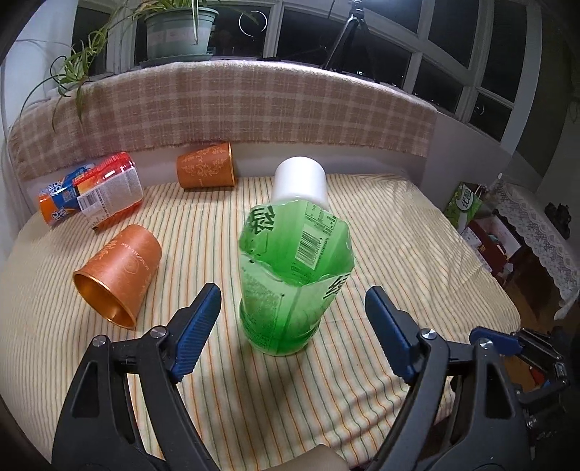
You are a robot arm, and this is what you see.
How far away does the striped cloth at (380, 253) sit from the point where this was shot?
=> about 28.5 centimetres
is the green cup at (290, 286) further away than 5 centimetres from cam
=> yes
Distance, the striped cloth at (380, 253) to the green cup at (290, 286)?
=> about 22.5 centimetres
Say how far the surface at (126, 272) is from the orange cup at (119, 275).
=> about 0.8 centimetres
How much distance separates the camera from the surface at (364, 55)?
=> about 92.8 centimetres
